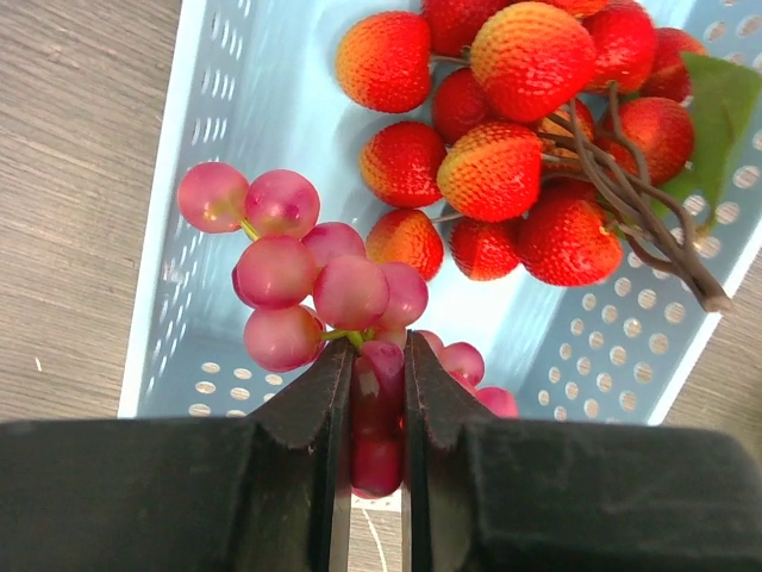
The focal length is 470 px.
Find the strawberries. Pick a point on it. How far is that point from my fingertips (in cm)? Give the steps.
Where the fingertips would meet: at (374, 341), depth ≈ 14.9 cm
Strawberries: at (524, 155), depth ≈ 15.9 cm
Ahead = object depth − fingertip depth = 15.9 − 14.9 = 1.0 cm
Right of the fingertips ≈ 5.1 cm
Down from the fingertips ≈ -6.2 cm
Total distance = √(ahead² + right² + down²) = √(1.0² + 5.1² + (-6.2)²) = 8.1 cm
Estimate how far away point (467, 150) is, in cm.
16.3
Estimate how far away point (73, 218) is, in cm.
20.1
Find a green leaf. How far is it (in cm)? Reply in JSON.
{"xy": [726, 95], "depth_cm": 17.2}
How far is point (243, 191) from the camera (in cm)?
10.7
